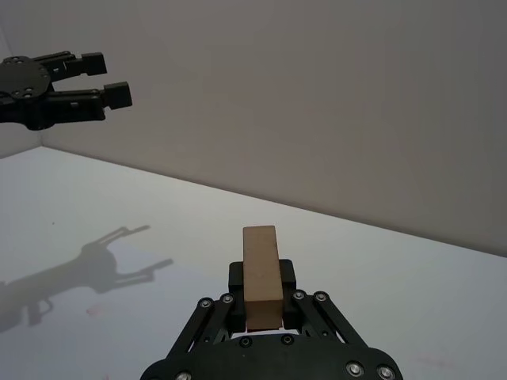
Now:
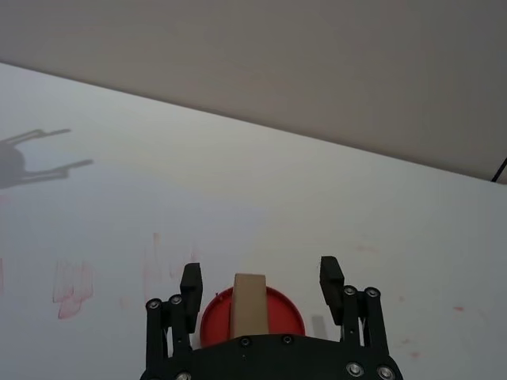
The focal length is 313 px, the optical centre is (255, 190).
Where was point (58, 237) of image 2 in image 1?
[151, 349]
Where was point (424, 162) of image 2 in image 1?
[495, 255]
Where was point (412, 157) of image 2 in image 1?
[481, 249]
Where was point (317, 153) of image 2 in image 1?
[380, 248]
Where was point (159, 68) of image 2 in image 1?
[225, 163]
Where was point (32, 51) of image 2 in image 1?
[115, 149]
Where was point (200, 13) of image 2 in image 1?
[263, 119]
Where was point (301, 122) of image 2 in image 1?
[361, 213]
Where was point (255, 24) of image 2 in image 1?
[315, 129]
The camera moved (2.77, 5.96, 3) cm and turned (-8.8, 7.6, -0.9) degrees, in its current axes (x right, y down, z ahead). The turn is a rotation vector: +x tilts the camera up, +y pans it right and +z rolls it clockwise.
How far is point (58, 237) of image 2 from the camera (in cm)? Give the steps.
Same point in image 1: (151, 349)
Lens distortion: small
Without the rotation = (151, 349) rotated by (8.8, -7.6, 0.9) degrees = (109, 297)
Disparity in y = 297 − 237 = 60 px
Pixels from centre = 297 − 190 = 107 px
Depth = (focal length × move down − pixels from centre × move ahead) ÷ disparity = (313 × 5.96 − 107 × 3) ÷ 60 = (1865.48 − 321) ÷ 60 = 1544.48 ÷ 60 = 25.7 cm
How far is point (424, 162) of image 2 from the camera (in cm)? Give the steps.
Same point in image 1: (495, 255)
Lens distortion: small
Without the rotation = (495, 255) rotated by (8.8, -7.6, 0.9) degrees = (431, 206)
Disparity in y = 206 − 162 = 44 px
Pixels from centre = 206 − 190 = 16 px
Depth = (focal length × move down − pixels from centre × move ahead) ÷ disparity = (313 × 5.96 − 16 × 3) ÷ 44 = (1865.48 − 48) ÷ 44 = 1817.48 ÷ 44 = 41.3 cm
